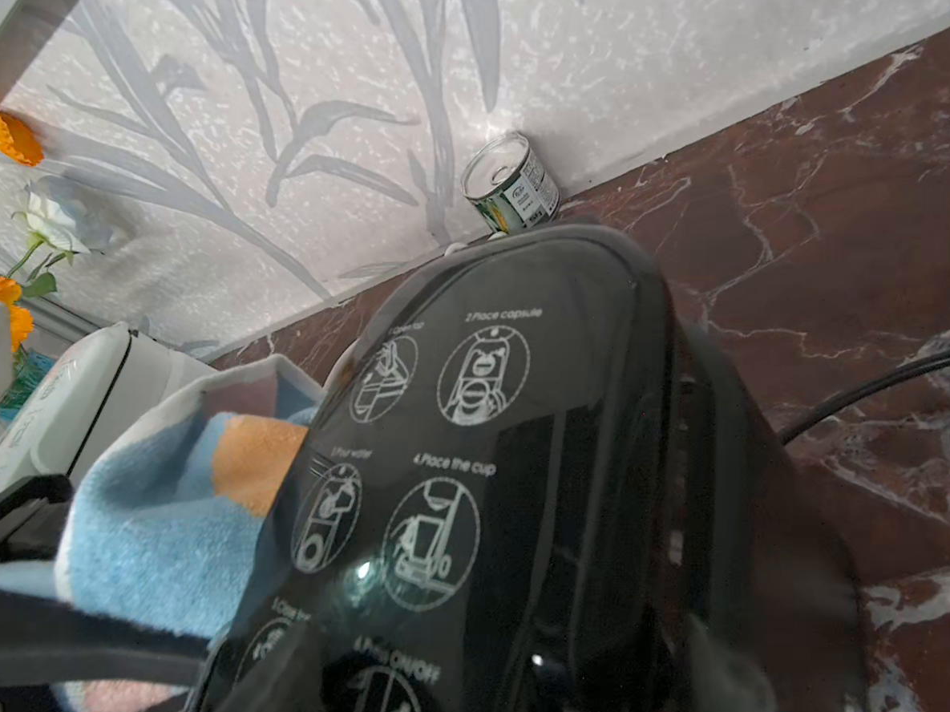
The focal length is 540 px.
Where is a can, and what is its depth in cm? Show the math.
Pixel: (507, 184)
Edge pixels: (477, 208), (542, 166)
Size in pixels = sqrt((542 - 477)^2 + (208 - 166)^2) = 77 px
Physical size ≈ 6.7 cm
Depth = focal length * physical size / size in pixels = 540 * 6.7 / 77 = 47.0 cm
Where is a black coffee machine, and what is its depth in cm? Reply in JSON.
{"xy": [550, 604], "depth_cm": 8.7}
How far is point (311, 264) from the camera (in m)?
0.686
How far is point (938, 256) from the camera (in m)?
0.302
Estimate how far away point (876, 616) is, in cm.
24.5
